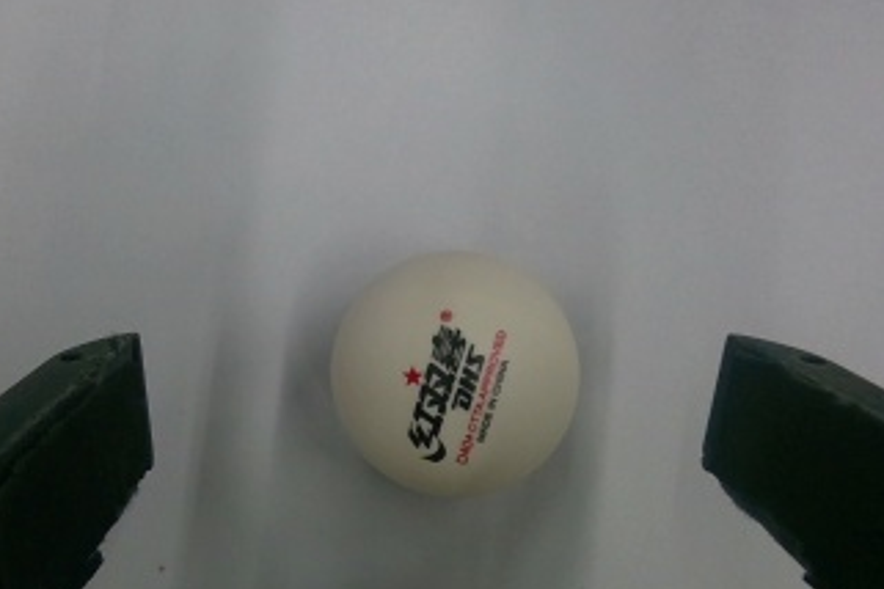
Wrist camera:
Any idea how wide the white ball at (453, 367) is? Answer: approx. 1.6 in
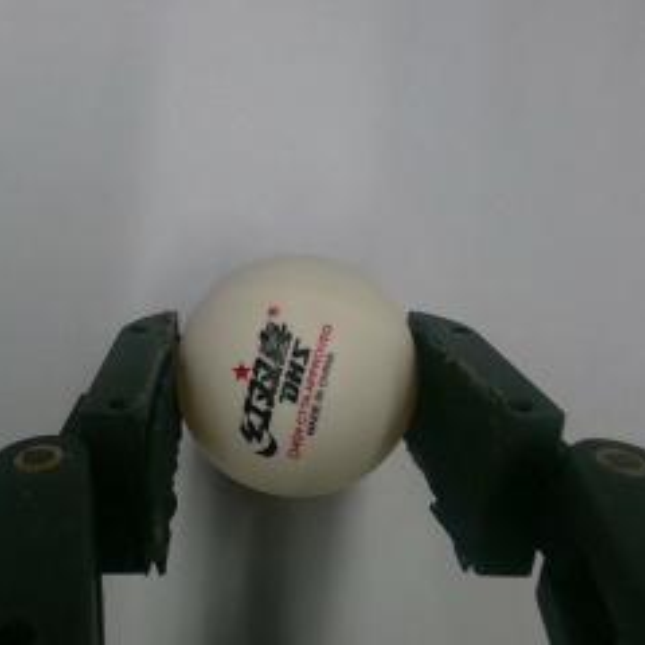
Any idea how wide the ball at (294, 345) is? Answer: approx. 1.3 in
